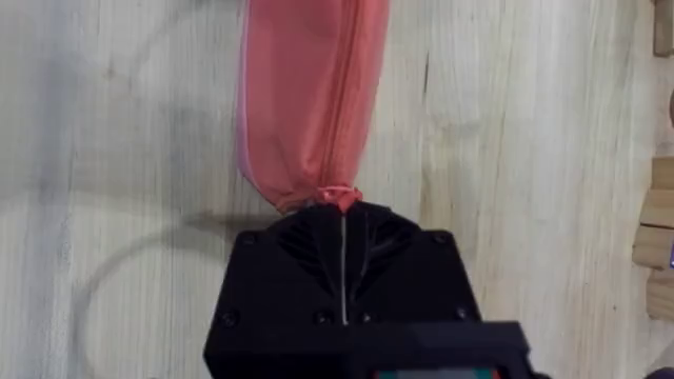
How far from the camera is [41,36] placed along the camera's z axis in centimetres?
23.4

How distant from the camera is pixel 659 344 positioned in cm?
32.9

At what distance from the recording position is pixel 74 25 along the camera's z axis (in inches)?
9.35

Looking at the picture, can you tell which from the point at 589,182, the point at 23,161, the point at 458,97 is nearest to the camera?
the point at 23,161

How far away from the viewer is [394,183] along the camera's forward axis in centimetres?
28.0

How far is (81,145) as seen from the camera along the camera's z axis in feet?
0.784

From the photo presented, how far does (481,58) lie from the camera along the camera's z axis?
293mm

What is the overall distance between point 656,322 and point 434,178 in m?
0.238

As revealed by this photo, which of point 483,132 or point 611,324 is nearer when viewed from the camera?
point 483,132

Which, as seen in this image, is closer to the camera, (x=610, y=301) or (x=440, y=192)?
(x=440, y=192)

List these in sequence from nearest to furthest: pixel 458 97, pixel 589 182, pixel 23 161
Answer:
1. pixel 23 161
2. pixel 458 97
3. pixel 589 182

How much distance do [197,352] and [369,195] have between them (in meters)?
0.156

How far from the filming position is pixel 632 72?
32.1 centimetres

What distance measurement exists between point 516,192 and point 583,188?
62mm

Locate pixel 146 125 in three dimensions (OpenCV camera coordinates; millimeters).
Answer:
(-125, -37, 246)

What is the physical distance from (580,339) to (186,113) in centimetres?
34.8

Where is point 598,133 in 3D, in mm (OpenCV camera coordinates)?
(210, -42, 315)

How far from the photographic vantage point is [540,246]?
30.4 cm

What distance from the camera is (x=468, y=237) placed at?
292 millimetres

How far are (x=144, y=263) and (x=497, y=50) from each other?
294 mm

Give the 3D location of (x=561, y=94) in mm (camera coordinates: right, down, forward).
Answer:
(176, -72, 307)

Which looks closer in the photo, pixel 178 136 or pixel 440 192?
pixel 178 136

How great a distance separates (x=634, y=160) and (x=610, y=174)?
27 millimetres
